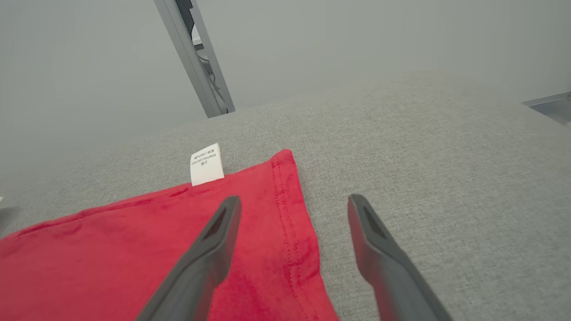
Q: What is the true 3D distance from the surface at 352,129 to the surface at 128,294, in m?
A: 0.213
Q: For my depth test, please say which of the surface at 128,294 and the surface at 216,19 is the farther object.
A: surface at 216,19
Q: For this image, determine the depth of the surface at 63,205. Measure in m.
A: 0.243
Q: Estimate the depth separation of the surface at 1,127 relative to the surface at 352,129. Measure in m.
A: 0.350
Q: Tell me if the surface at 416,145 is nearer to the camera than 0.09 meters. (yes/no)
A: no
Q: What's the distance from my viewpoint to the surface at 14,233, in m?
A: 0.214
